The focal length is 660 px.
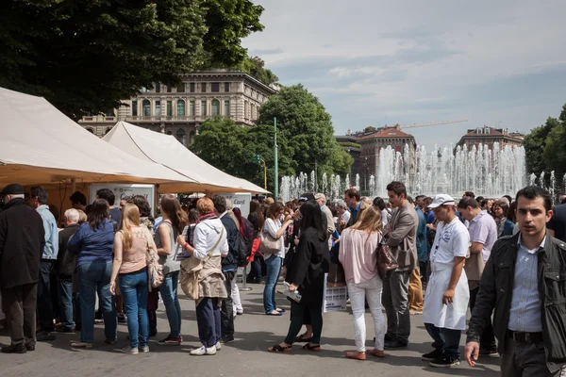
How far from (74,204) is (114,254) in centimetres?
260

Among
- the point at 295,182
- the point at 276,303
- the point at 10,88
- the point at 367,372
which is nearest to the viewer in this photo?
the point at 367,372

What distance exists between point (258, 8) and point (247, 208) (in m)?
7.13

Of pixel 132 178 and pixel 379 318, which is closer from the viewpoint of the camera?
pixel 379 318

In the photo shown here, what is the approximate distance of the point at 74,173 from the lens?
11.2m

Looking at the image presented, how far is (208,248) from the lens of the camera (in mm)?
7848

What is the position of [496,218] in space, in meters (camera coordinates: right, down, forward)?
(3.82, 0.53, 11.72)

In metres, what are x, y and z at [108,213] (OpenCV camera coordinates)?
(-2.23, 0.32, 8.35)

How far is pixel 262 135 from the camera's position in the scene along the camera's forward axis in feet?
237

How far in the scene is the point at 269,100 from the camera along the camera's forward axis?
7319cm

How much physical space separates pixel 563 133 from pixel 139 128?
208ft

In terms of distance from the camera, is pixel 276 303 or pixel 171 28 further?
pixel 171 28

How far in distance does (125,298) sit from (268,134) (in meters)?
64.4

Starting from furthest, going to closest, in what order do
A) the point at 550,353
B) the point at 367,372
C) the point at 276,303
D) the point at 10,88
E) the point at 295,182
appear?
the point at 295,182
the point at 10,88
the point at 276,303
the point at 367,372
the point at 550,353

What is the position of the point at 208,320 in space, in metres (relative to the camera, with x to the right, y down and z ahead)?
(-0.88, 1.58, 7.81)

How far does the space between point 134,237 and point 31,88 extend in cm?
1015

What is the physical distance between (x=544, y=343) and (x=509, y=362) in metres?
0.28

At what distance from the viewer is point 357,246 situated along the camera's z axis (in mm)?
7555

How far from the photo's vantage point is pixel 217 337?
8.15 metres

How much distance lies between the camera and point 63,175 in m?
11.6

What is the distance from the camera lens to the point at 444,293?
275 inches

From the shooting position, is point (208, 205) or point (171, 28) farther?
point (171, 28)

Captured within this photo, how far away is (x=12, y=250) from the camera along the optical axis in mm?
7742
